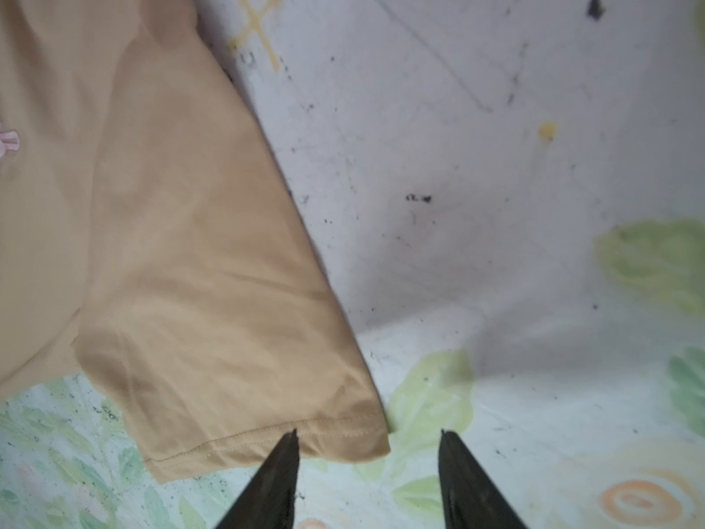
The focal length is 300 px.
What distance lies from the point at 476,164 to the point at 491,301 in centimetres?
4.2

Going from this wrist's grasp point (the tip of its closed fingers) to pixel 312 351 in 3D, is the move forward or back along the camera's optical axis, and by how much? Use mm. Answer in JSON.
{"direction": "forward", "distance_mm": 37}

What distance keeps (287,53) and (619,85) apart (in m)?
0.095

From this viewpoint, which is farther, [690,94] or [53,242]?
[53,242]

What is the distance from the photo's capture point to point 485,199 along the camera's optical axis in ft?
0.297

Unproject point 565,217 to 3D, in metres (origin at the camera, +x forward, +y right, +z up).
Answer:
(0.084, 0.063, 0.013)

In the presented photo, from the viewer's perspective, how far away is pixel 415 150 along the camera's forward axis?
0.094 meters

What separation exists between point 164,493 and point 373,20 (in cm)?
27.9

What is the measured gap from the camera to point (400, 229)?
0.102m

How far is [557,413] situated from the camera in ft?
0.325

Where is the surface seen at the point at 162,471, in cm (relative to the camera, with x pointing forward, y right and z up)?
(19.6, -12.4, -12.7)

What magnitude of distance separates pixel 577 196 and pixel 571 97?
0.025 meters

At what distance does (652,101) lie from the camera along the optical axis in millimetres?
72

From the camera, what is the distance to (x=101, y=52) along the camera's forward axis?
0.406 ft

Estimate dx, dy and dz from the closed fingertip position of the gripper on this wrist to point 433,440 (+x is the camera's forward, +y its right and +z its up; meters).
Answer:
(0.028, 0.030, -0.014)

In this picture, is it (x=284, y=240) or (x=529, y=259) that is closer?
(x=529, y=259)

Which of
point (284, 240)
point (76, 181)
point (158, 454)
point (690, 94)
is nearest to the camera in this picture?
point (690, 94)

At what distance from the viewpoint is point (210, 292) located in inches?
5.42

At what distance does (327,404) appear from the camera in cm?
13.4

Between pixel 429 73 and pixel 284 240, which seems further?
pixel 284 240

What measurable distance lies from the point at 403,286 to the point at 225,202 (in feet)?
0.253

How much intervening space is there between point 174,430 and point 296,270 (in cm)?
13.3

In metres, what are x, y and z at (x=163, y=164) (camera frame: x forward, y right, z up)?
(0.128, -0.076, 0.038)

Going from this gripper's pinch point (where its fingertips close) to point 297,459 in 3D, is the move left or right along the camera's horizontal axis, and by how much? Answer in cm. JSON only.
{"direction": "left", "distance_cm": 2.1}

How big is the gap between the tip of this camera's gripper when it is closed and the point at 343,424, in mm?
44

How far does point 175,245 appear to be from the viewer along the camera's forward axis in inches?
5.40

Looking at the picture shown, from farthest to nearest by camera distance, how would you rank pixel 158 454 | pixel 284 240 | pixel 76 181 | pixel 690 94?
pixel 158 454, pixel 76 181, pixel 284 240, pixel 690 94
